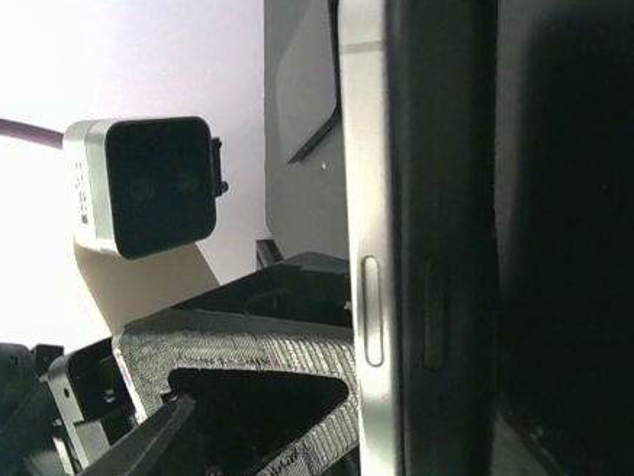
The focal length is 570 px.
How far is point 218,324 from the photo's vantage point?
0.475 feet

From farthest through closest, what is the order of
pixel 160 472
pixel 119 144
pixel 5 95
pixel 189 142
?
1. pixel 5 95
2. pixel 189 142
3. pixel 119 144
4. pixel 160 472

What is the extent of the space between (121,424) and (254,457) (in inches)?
1.68

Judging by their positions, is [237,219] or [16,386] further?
[237,219]

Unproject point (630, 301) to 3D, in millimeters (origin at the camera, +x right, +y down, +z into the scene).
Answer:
(61, 12, 108)

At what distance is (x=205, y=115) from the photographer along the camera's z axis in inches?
24.16

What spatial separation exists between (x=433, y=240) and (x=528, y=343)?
0.079 meters

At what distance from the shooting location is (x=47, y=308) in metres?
0.640

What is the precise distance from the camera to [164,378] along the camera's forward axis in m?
0.145

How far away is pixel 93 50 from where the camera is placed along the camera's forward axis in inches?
22.44

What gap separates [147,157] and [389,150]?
0.117 metres

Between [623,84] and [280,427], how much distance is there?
0.388 feet

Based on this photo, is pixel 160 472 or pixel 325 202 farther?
pixel 325 202

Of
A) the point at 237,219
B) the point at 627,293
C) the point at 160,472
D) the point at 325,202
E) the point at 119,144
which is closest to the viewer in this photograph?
the point at 160,472

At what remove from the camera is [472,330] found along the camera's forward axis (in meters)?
0.080

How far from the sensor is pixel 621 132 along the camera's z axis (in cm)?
10.7

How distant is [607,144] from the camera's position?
11.1cm

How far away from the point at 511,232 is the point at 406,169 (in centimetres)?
8.0

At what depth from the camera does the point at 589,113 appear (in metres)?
0.116

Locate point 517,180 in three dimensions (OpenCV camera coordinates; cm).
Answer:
(5.1, -1.5, 14.3)

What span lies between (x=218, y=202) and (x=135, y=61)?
0.565ft

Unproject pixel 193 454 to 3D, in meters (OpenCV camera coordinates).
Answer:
(-0.020, 0.036, 0.094)
